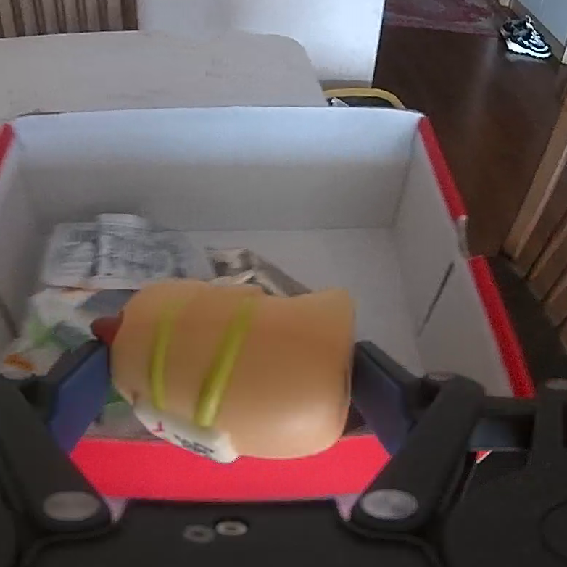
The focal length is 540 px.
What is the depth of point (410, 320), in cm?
35.0
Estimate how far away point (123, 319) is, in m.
0.131
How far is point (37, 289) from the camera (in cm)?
37.1
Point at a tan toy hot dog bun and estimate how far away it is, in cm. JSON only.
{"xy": [230, 371], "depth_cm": 11.5}
